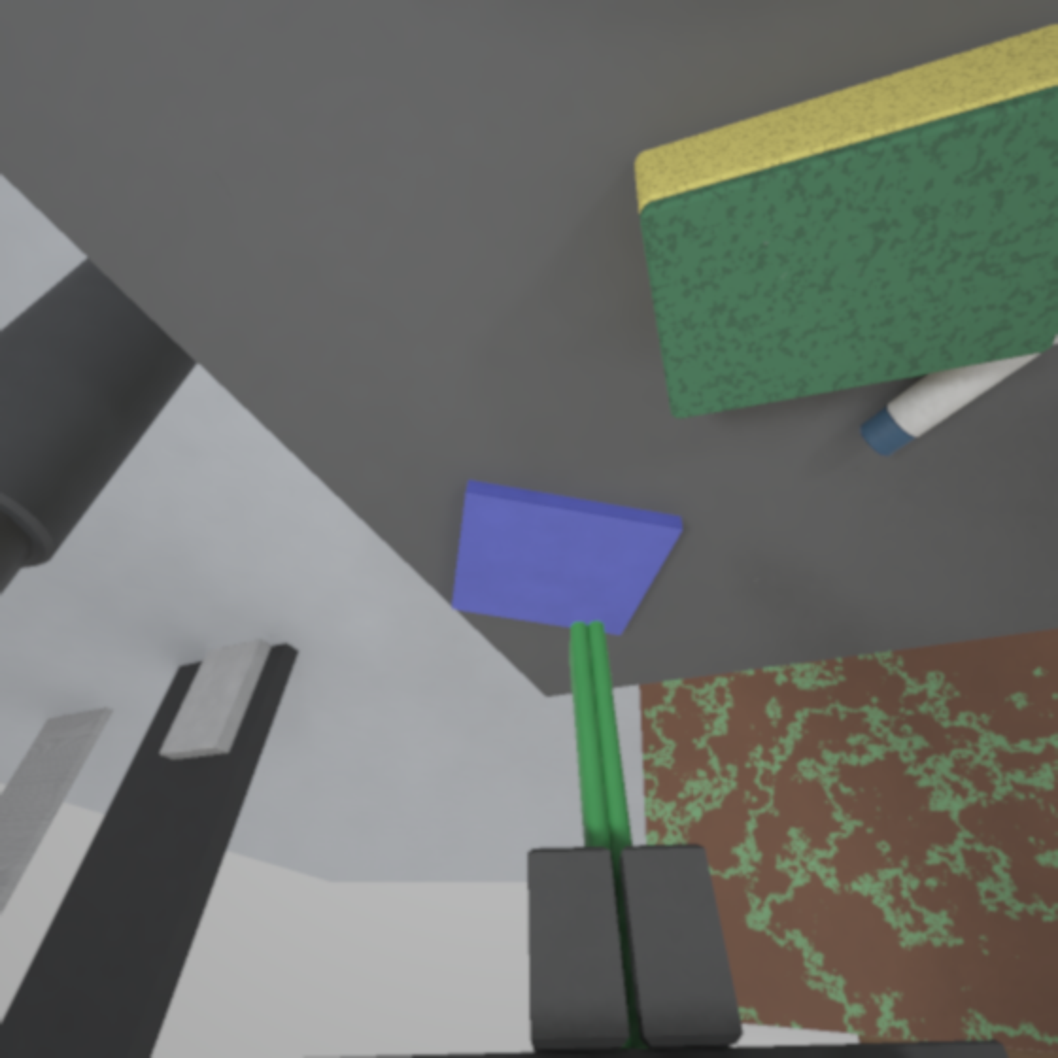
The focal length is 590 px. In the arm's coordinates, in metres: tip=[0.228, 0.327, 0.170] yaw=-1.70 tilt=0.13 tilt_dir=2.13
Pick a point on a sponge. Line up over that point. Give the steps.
Sponge: at (860, 233)
Going straight down, the gripper lands at: (591, 357)
Error right in the image ≈ 0.062 m
Error up in the image ≈ 0.065 m
Image right, in the arm's axes = (cos(yaw), sin(yaw)) = (cos(-1.70), sin(-1.70)) = (-0.129, -0.992)
Image up, in the arm's axes = (-sin(yaw), cos(yaw)) = (0.992, -0.129)
Move = error right * image right + error up * image up = 0.062 * (-0.129, -0.992) + 0.065 * (0.992, -0.129) = (0.056, -0.070) m
New position = tip + move = (0.228, 0.327) + (0.056, -0.070) = (0.284, 0.257) m
Length of the move = sqrt(0.056^2 + (-0.070)^2) = 0.090 m
Already lined up (within 0.02 m)? 0.090 >= 0.02, so no
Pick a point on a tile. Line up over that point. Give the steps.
Tile: at (556, 556)
Going straight down, the gripper lands at: (591, 357)
Error right in the image ≈ -0.010 m
Error up in the image ≈ -0.114 m
Image right, in the arm's axes = (cos(yaw), sin(yaw)) = (cos(-1.70), sin(-1.70)) = (-0.129, -0.992)
Image up, in the arm's axes = (-sin(yaw), cos(yaw)) = (0.992, -0.129)
Move = error right * image right + error up * image up = -0.010 * (-0.129, -0.992) + (-0.114) * (0.992, -0.129) = (-0.112, 0.025) m
New position = tip + move = (0.228, 0.327) + (-0.112, 0.025) = (0.116, 0.352) m
Length of the move = sqrt((-0.112)^2 + 0.025^2) = 0.115 m
Already lined up (within 0.02 m)? 0.115 >= 0.02, so no
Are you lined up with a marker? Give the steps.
Marker: at (932, 403)
Going straight down, the gripper lands at: (591, 357)
Error right in the image ≈ 0.122 m
Error up in the image ≈ -0.005 m
Image right, in the arm's axes = (cos(yaw), sin(yaw)) = (cos(-1.70), sin(-1.70)) = (-0.129, -0.992)
Image up, in the arm's axes = (-sin(yaw), cos(yaw)) = (0.992, -0.129)
Move = error right * image right + error up * image up = 0.122 * (-0.129, -0.992) + (-0.005) * (0.992, -0.129) = (-0.021, -0.120) m
New position = tip + move = (0.228, 0.327) + (-0.021, -0.120) = (0.207, 0.207) m
Length of the move = sqrt((-0.021)^2 + (-0.120)^2) = 0.122 m
Lined up (within 0.02 m)? 0.122 >= 0.02, so no
